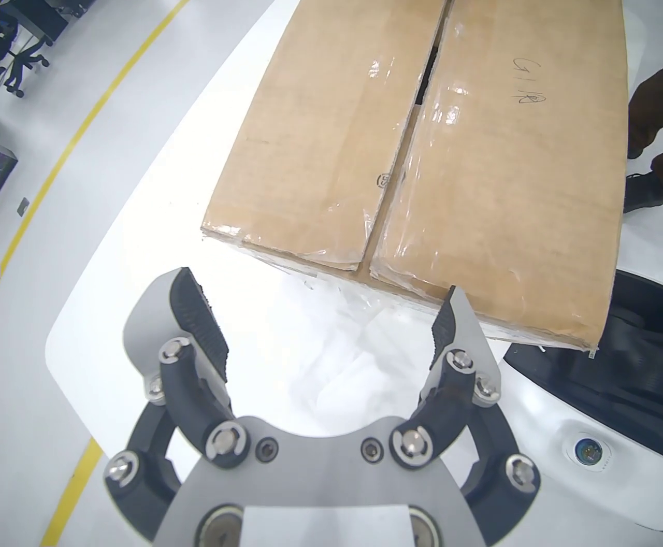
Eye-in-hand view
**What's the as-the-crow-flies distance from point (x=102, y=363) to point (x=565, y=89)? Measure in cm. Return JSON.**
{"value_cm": 60.7}

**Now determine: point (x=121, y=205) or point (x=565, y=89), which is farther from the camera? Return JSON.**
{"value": "point (x=121, y=205)"}

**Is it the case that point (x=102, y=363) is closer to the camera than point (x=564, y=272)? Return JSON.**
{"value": false}

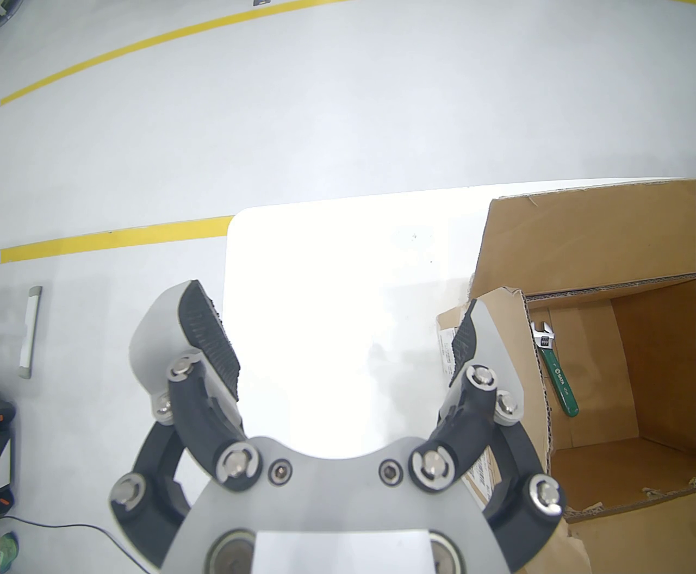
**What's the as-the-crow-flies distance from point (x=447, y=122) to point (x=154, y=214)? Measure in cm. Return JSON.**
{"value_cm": 155.4}

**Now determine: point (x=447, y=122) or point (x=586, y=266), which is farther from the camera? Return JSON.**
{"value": "point (x=447, y=122)"}

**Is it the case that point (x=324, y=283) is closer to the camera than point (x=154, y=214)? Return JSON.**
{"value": true}

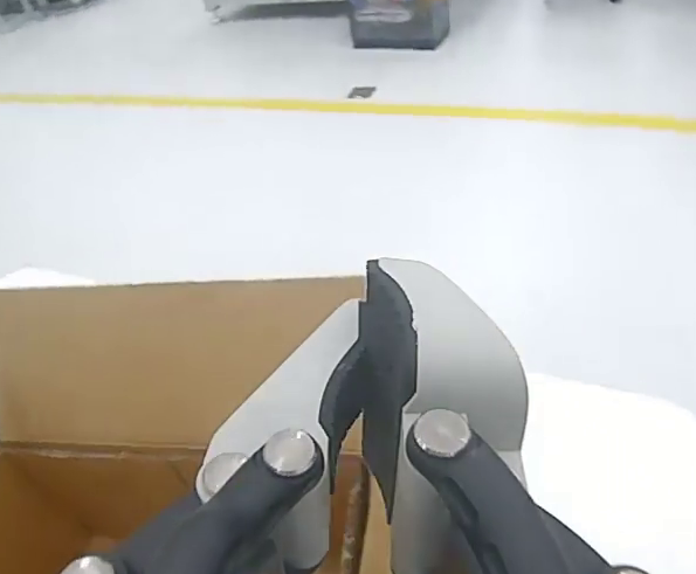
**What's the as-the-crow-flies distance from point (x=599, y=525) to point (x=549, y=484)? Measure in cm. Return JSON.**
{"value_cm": 5.4}

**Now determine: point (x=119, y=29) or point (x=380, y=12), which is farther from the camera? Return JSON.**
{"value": "point (x=119, y=29)"}

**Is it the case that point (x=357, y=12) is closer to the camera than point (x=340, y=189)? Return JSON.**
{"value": false}

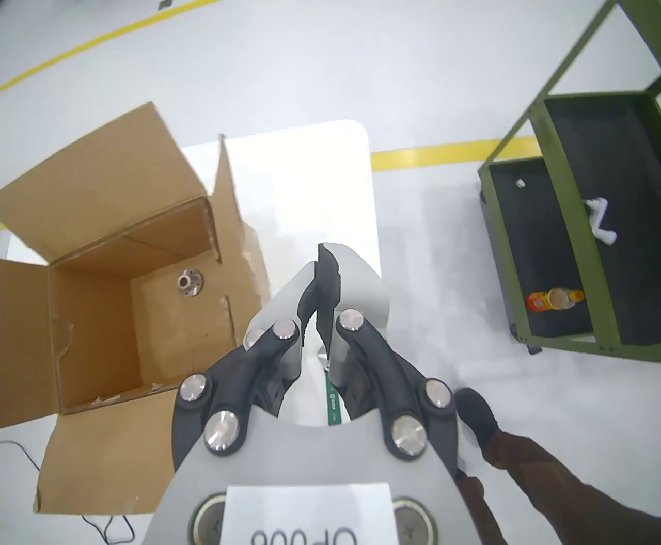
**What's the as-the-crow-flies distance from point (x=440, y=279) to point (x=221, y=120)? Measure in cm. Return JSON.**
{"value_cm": 137.4}

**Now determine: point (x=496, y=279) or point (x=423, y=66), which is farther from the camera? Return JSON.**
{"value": "point (x=423, y=66)"}

